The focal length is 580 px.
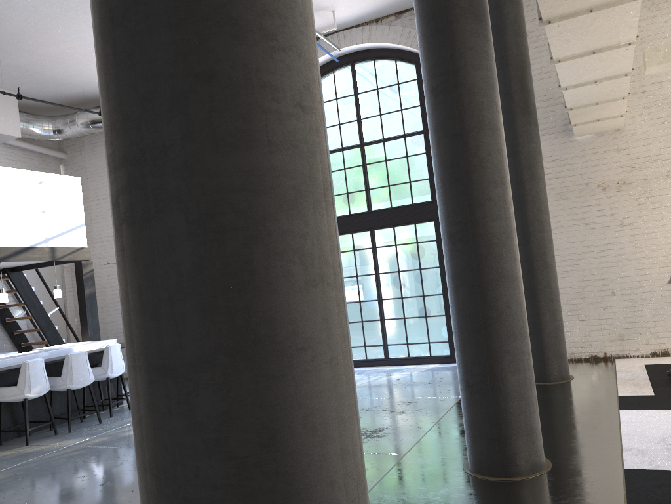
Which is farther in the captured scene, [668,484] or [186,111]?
[668,484]

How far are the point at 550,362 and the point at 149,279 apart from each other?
20.7ft

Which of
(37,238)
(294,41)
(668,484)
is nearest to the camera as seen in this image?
(294,41)

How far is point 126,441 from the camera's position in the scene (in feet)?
20.3

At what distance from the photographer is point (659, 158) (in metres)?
7.45

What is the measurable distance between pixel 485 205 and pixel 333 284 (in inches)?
114

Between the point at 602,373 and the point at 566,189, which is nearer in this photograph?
the point at 602,373

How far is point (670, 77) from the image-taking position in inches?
291

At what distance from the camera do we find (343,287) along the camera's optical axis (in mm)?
1382

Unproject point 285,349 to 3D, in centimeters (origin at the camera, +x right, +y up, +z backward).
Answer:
(-10, -18, -118)

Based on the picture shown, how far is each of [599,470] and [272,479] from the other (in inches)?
135

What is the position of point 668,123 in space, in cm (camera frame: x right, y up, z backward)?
(423, 175, -740)

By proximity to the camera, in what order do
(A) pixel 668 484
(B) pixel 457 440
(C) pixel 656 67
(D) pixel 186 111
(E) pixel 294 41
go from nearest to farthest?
(D) pixel 186 111, (E) pixel 294 41, (A) pixel 668 484, (B) pixel 457 440, (C) pixel 656 67

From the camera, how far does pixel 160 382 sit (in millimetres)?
1181

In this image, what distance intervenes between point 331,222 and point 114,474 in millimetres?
4607

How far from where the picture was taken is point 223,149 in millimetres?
1166

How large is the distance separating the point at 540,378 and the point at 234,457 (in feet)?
20.5

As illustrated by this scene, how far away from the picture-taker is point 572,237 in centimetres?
789

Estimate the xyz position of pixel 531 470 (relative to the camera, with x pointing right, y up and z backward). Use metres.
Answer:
(1.32, -1.41, -3.92)

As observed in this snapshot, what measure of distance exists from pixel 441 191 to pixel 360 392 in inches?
156

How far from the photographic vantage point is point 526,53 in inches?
271

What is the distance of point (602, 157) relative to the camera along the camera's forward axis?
772 cm

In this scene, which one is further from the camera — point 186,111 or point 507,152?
point 507,152
